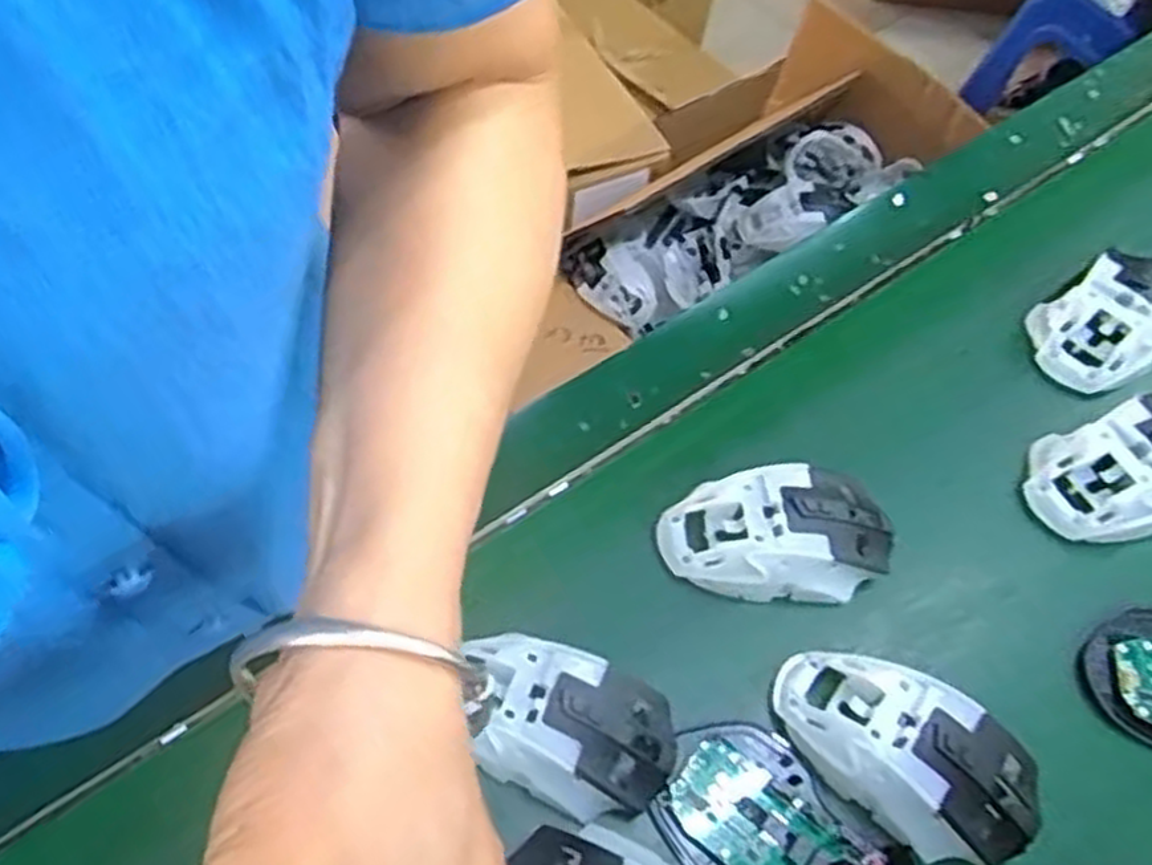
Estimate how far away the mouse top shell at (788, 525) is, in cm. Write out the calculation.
Edges: (654, 531), (894, 537)
True size ≈ 12.5 cm
Apparent size = √((894 - 654)² + (537 - 531)²) = 240 px
Focal length ≈ 950 px
Depth = focal length · true size / apparent size = 950 · 12.5 / 240 = 49.5 cm
